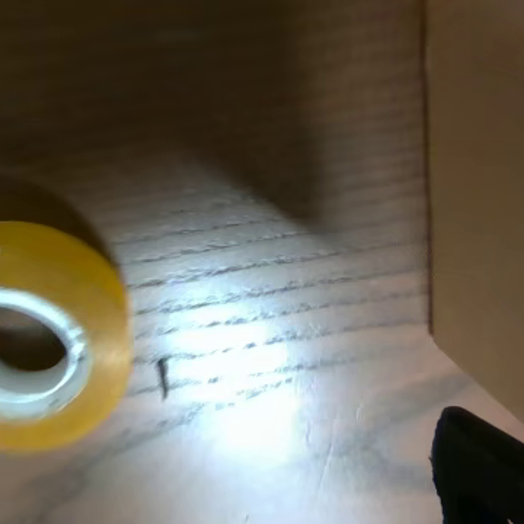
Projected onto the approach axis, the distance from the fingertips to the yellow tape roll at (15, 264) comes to 1.8cm.
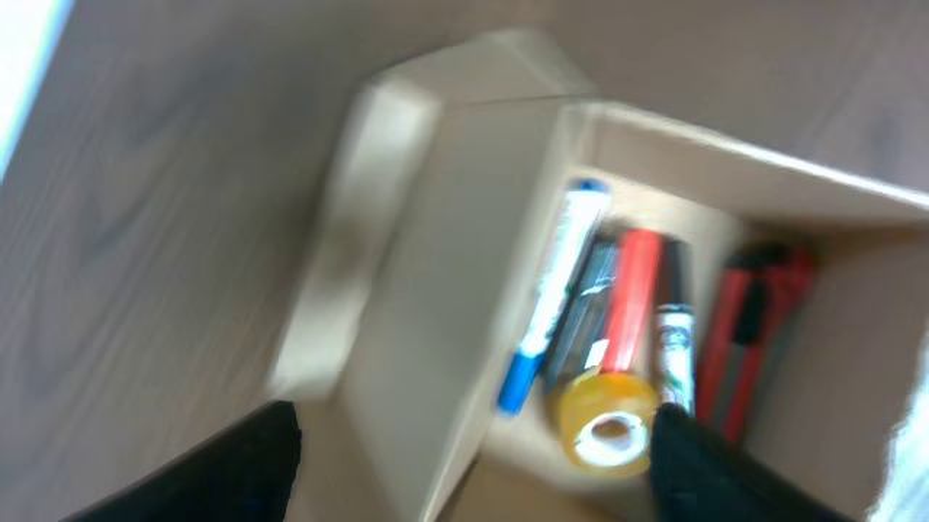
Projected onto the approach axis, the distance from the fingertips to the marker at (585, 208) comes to 18.0cm.
